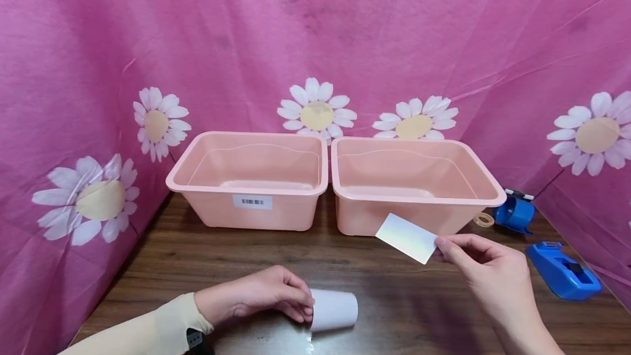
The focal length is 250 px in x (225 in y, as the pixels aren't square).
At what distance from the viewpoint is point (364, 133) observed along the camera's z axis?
62.6 centimetres

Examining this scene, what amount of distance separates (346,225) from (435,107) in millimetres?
343

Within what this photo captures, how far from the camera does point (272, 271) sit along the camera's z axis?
41.8 centimetres

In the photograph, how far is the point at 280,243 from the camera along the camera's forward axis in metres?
0.584

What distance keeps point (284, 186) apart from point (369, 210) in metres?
0.306

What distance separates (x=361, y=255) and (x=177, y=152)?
0.539 m

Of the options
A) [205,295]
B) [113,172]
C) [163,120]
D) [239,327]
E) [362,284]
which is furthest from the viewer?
[163,120]

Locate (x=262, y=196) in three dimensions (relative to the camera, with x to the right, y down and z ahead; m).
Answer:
(-0.107, 0.043, 0.506)

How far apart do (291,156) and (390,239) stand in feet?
1.239

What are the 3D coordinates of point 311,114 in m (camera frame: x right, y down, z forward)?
(-0.009, -0.161, 0.593)

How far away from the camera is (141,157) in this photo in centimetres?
49.1

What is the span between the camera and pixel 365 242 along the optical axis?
59.4 centimetres

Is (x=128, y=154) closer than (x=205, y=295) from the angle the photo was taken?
No

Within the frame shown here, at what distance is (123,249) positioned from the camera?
1.642 feet

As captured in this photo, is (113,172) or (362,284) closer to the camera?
(113,172)

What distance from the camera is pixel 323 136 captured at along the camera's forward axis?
0.634 m

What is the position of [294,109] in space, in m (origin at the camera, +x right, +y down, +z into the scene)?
(-0.048, -0.171, 0.576)

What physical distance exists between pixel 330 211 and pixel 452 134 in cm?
36.1

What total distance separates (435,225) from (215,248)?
47.8 centimetres

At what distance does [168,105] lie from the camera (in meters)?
0.561

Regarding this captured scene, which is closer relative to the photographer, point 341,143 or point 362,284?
point 362,284

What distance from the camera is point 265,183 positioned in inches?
28.88

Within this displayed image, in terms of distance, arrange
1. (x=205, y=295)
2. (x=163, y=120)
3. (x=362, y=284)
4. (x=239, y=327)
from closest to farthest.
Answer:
(x=205, y=295), (x=239, y=327), (x=362, y=284), (x=163, y=120)
